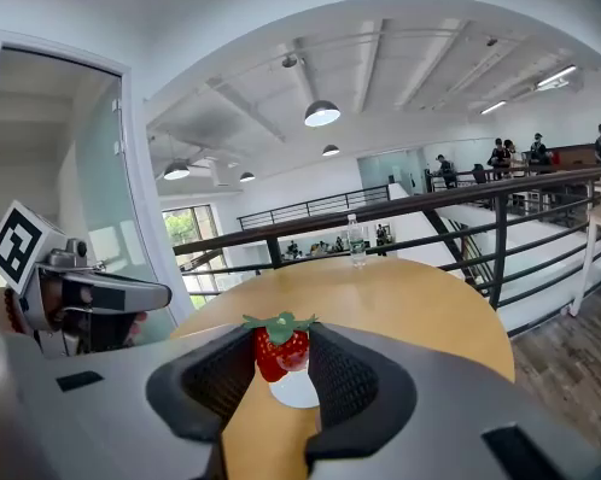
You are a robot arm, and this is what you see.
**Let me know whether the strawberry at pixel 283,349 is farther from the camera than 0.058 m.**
Yes.

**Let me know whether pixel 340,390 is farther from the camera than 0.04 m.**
Yes.

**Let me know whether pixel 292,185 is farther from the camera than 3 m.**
Yes.

